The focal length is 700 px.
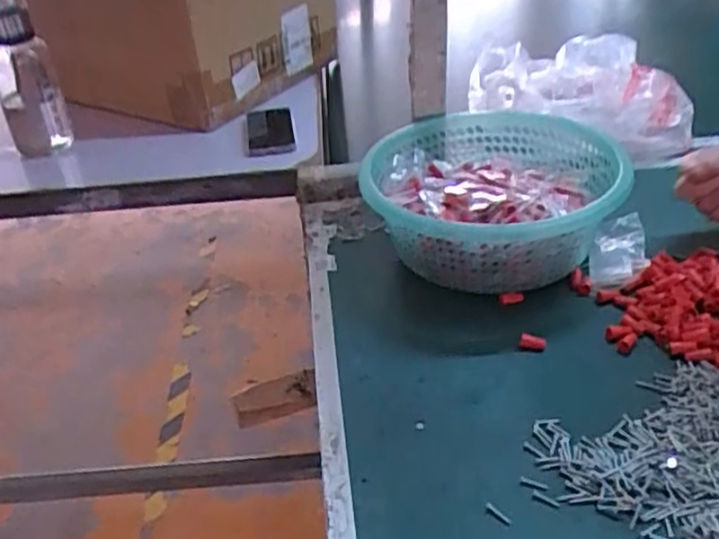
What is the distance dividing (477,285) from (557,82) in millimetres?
503

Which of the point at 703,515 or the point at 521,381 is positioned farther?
the point at 521,381

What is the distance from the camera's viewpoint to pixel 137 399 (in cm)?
171.9

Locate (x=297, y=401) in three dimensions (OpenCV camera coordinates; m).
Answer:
(-0.125, 0.267, 1.427)

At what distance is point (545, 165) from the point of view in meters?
0.846

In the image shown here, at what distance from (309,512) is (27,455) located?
826 mm

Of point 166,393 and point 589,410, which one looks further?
point 166,393

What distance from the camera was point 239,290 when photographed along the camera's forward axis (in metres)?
2.075

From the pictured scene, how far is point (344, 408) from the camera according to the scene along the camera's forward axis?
0.617 metres

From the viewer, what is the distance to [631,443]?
1.792 feet

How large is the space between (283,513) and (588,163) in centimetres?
87.5

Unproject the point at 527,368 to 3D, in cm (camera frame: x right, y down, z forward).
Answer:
(15.1, 8.9, 63.2)

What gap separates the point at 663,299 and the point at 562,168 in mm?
243

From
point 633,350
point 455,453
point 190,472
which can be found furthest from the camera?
point 190,472

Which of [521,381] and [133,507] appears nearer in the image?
[521,381]

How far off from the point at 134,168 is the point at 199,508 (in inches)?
26.79

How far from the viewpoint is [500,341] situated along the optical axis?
661mm

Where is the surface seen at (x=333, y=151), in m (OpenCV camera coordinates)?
(-0.053, -0.244, 1.451)

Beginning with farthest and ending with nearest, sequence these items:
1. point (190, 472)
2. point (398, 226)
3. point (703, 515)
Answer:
point (190, 472) → point (398, 226) → point (703, 515)

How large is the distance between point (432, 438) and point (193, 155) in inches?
29.31

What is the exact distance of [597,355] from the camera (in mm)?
635

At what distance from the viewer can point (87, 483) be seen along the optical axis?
135.7cm

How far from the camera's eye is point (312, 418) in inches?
55.79
